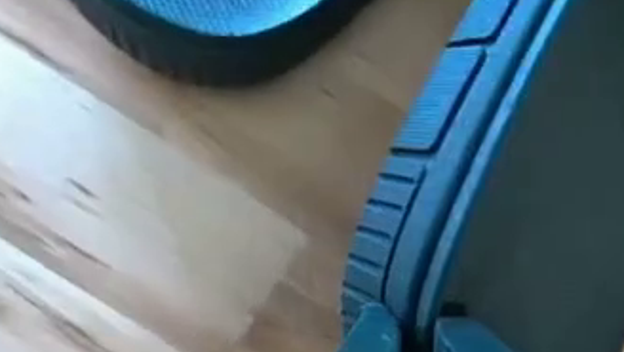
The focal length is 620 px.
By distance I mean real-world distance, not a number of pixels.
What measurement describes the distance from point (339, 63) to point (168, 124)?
50 mm

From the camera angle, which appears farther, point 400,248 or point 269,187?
point 269,187

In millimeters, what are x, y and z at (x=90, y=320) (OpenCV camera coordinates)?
(-57, 37, 160)

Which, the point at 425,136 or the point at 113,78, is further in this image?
the point at 113,78

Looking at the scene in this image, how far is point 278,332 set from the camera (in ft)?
0.53

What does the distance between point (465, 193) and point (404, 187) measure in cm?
1.3

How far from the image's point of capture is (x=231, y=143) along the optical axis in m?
0.17

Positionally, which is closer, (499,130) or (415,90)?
(499,130)

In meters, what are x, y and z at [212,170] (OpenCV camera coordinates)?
(-0.026, -0.001, 0.169)

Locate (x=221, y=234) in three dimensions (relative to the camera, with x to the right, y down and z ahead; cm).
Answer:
(-2.4, 1.6, 16.6)

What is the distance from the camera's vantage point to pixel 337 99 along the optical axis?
17.5cm

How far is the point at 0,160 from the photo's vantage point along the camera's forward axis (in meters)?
0.17

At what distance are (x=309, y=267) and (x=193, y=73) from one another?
0.06m

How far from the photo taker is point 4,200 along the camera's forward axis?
0.539 ft

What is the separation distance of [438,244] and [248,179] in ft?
0.26

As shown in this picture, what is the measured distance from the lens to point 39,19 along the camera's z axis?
6.86 inches

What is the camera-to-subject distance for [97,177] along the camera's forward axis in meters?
0.17

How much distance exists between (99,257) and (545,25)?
0.396ft

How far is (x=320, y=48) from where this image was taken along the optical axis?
0.575ft

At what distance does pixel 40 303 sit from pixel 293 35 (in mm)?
94

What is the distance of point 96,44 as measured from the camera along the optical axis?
0.17 metres
